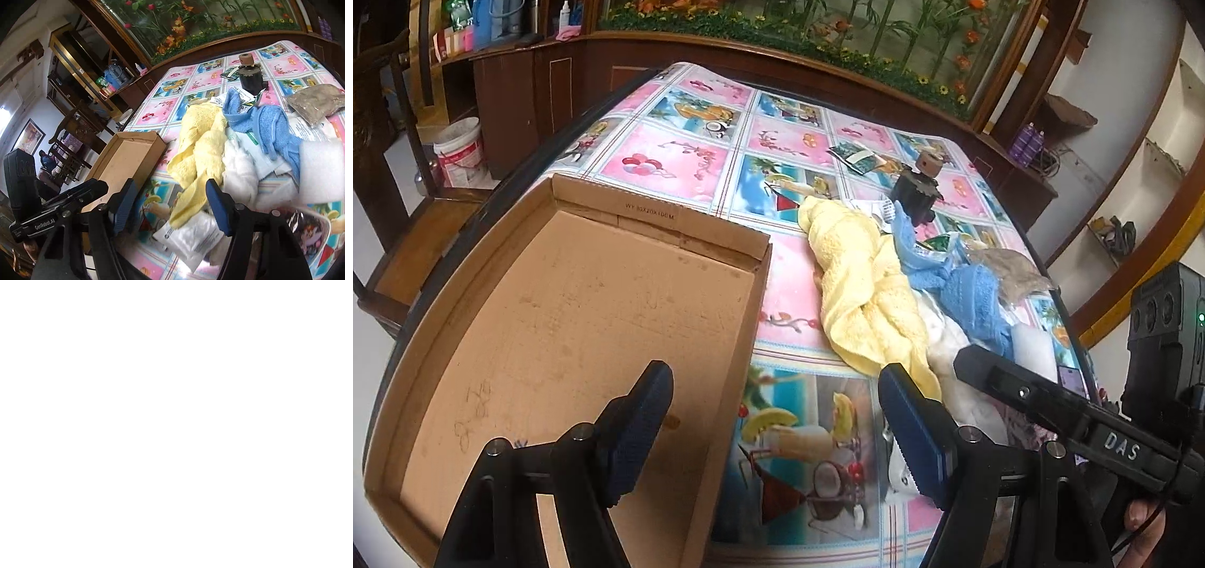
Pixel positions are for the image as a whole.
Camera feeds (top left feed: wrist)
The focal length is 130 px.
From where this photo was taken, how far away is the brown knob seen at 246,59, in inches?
7.9 inches
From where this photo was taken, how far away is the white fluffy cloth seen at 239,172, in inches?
5.0 inches
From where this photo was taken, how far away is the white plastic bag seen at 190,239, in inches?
4.7 inches
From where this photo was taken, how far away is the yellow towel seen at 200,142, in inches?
7.3 inches
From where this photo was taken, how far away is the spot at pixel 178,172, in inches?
7.3 inches
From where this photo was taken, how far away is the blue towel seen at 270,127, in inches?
4.8 inches
